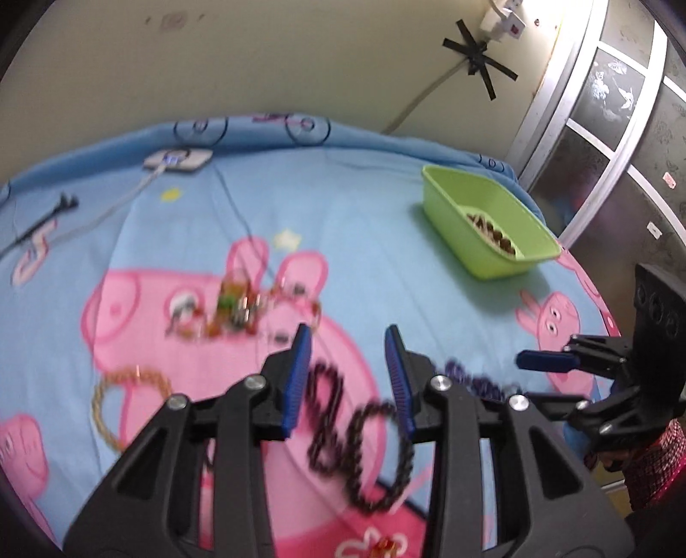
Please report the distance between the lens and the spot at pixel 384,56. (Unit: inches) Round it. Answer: 12 inches
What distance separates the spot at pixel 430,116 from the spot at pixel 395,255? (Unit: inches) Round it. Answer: 13 inches
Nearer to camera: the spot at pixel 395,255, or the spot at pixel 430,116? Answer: The spot at pixel 395,255
